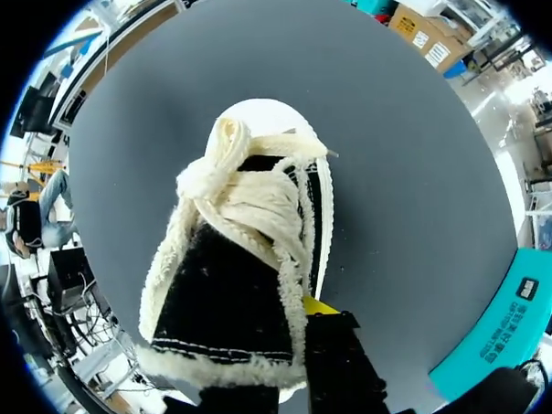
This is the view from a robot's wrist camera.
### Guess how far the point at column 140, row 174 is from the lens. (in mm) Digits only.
203

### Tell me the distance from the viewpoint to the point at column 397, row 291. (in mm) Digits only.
171

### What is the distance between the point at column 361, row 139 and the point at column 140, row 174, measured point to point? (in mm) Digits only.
272

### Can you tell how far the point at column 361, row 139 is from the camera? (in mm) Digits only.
187

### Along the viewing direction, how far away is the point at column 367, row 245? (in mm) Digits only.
178

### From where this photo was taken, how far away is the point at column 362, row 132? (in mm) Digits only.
187

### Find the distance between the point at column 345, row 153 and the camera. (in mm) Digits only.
187

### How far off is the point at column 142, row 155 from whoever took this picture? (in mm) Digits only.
205

